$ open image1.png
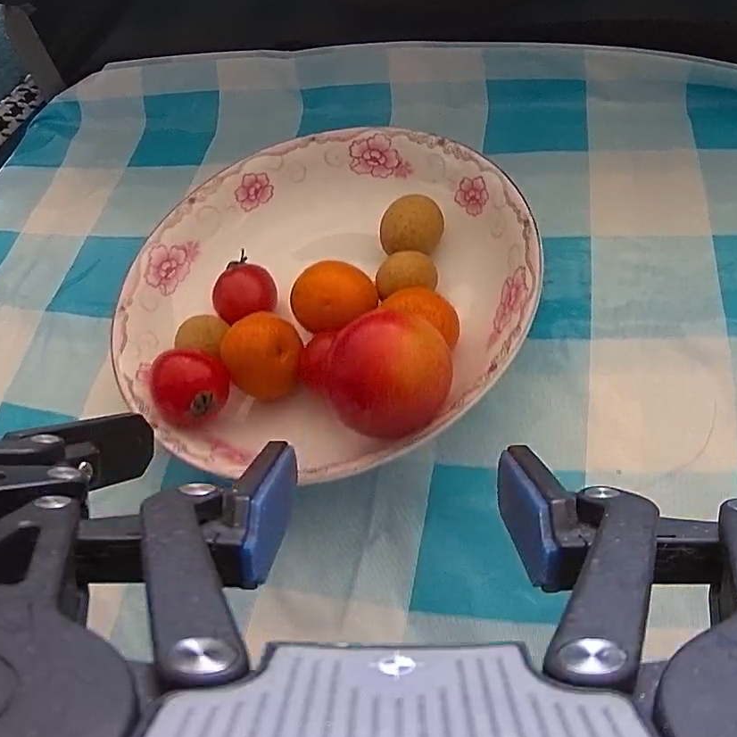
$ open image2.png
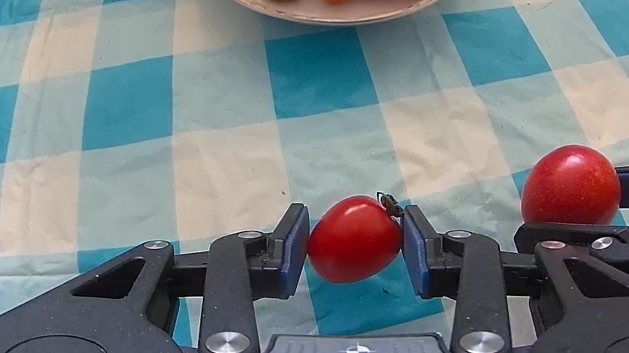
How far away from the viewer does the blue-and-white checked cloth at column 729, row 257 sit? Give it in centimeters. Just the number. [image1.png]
26.1
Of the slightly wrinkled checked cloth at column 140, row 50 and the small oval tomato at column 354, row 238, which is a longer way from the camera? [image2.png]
slightly wrinkled checked cloth
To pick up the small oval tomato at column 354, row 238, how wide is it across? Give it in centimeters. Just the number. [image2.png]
3.3
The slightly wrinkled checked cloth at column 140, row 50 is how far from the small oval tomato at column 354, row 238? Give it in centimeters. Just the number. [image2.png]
18.3
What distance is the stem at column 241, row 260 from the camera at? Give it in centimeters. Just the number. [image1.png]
30.4
